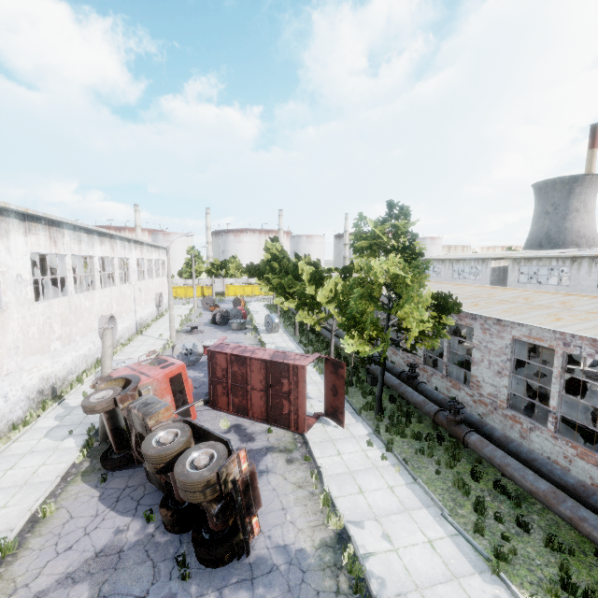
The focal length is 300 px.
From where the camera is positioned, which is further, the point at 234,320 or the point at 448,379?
the point at 234,320

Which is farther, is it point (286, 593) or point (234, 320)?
point (234, 320)

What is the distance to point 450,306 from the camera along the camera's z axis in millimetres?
12664

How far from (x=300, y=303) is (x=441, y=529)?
13.1 m

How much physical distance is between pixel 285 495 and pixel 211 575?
297 centimetres

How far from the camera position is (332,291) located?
19406mm

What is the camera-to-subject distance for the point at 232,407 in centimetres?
1473

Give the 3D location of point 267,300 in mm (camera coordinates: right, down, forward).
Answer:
(-5974, 267, 57062)

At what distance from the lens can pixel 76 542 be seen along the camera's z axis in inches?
317

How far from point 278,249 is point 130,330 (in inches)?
1050

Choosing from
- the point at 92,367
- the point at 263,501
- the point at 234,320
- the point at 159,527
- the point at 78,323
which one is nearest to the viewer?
the point at 159,527

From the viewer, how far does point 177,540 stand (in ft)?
26.5

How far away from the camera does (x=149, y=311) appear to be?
37344mm

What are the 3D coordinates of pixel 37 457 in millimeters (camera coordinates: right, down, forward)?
(-10120, 6137, 11586)

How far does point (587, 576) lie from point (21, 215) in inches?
951

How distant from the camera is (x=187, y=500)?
22.5ft

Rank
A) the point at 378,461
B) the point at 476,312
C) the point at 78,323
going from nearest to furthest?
the point at 378,461 < the point at 476,312 < the point at 78,323

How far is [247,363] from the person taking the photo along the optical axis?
1395cm

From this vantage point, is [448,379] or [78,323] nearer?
[448,379]

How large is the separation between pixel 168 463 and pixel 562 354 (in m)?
13.4

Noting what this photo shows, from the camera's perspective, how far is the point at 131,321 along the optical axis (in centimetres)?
3016

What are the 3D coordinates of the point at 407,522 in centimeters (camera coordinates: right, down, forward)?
(313, 644, 861)

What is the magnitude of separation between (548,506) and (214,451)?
9005 mm
